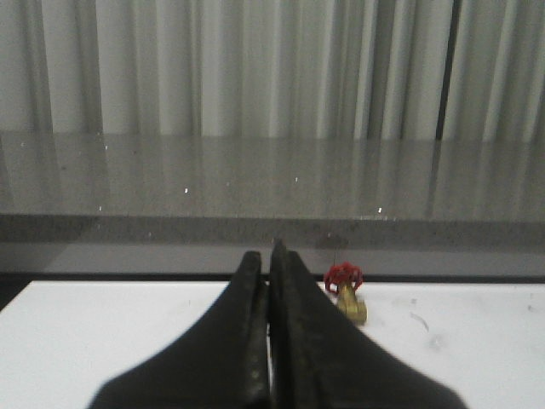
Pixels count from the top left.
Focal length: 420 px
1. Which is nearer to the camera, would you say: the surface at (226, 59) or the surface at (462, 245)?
The surface at (462, 245).
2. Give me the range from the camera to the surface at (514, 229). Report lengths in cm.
57.2 centimetres.
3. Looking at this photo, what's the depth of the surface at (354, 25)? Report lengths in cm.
111.4 centimetres.
